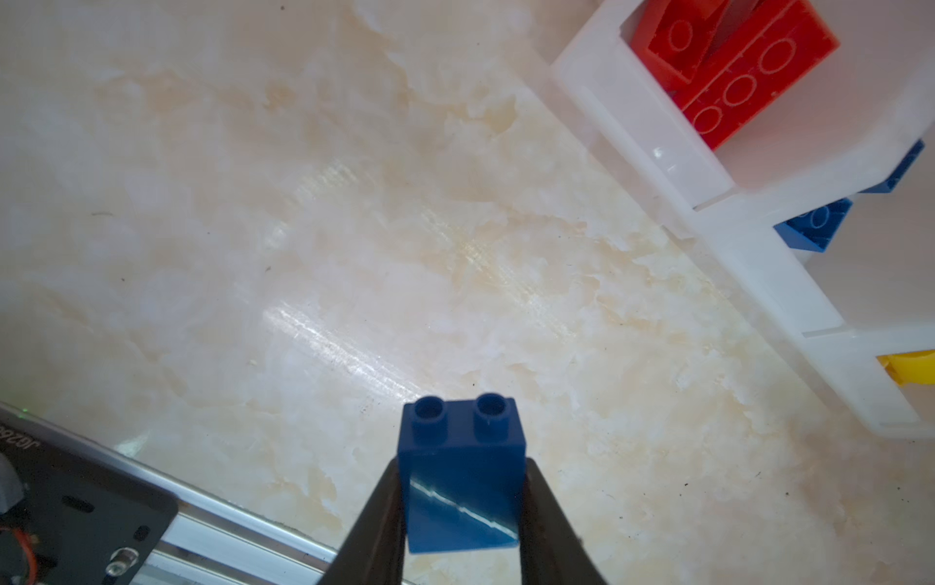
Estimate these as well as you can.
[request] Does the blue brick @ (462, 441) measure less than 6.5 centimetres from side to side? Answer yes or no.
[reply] yes
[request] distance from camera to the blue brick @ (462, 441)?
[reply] 7.9 centimetres
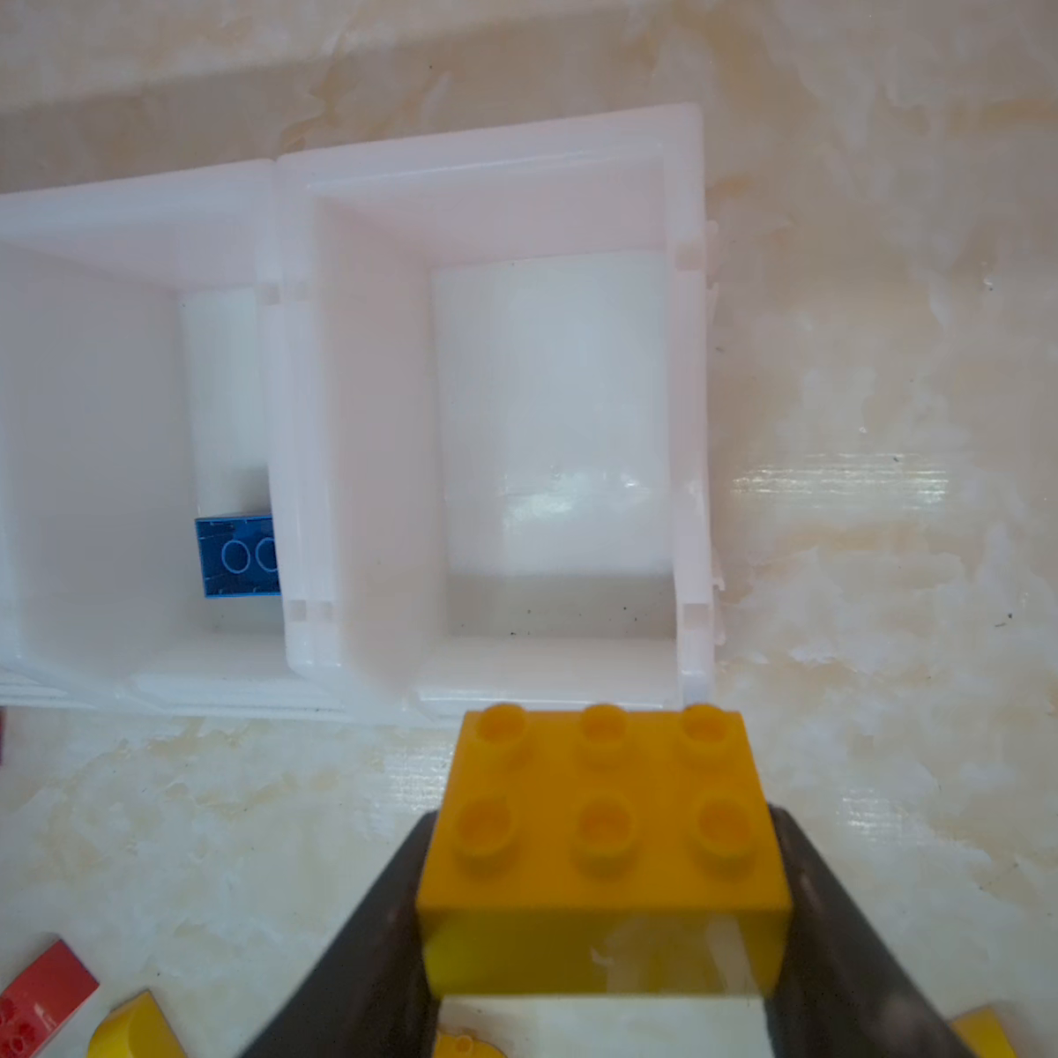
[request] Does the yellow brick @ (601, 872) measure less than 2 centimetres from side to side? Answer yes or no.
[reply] no
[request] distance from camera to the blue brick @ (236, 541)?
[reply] 24.5 centimetres
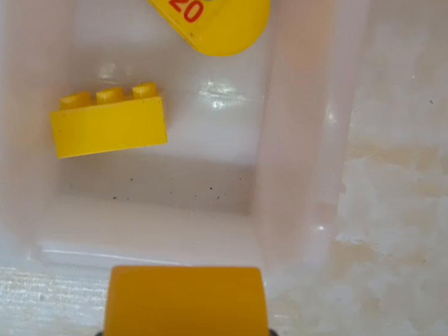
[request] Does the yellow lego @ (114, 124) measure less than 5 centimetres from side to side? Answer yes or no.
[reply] yes
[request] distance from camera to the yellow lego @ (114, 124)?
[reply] 17.1 centimetres
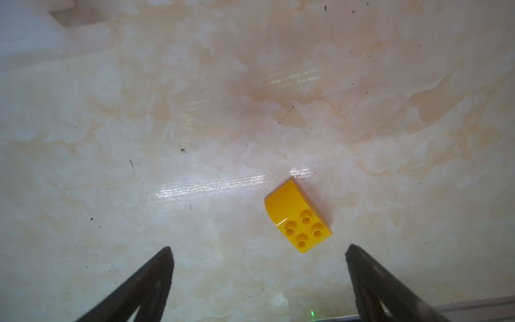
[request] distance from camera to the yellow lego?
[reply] 15.0 centimetres
